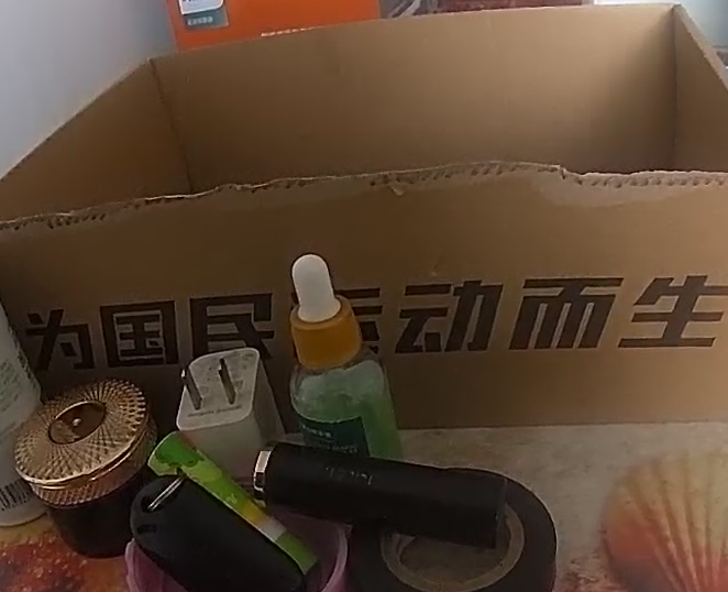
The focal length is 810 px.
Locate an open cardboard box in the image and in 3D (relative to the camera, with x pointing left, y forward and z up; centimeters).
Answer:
(381, 249), at (-0.6, 30.1, 1.7)

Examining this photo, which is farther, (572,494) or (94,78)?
(94,78)

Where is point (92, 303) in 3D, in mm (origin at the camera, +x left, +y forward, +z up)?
(117, 344, 0)

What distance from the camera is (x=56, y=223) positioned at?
1.064 feet

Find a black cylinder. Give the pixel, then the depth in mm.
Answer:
(389, 496), 294 mm

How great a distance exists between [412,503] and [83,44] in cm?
129.2

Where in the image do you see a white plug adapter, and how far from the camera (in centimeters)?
[222,409], 33.0 centimeters

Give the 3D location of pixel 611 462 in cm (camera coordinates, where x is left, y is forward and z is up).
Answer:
(-10.2, 32.3, -6.7)

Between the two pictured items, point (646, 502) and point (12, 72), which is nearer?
point (646, 502)

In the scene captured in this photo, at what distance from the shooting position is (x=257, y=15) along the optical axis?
1438mm

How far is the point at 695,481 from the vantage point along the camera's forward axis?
0.304 metres

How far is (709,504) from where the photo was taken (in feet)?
0.964

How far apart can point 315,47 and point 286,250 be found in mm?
218

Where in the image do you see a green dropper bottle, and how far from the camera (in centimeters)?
(335, 381), 30.6 centimeters

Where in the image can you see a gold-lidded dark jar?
(81, 480)

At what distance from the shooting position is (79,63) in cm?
134.0

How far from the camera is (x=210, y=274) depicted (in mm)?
323

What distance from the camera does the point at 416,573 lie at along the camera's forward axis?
0.938 ft

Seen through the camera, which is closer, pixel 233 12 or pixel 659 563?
pixel 659 563

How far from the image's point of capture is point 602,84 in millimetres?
458

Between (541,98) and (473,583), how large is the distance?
0.296m

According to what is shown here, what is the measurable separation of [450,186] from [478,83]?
0.207 metres

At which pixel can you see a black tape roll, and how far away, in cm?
(458,567), 28.8 cm
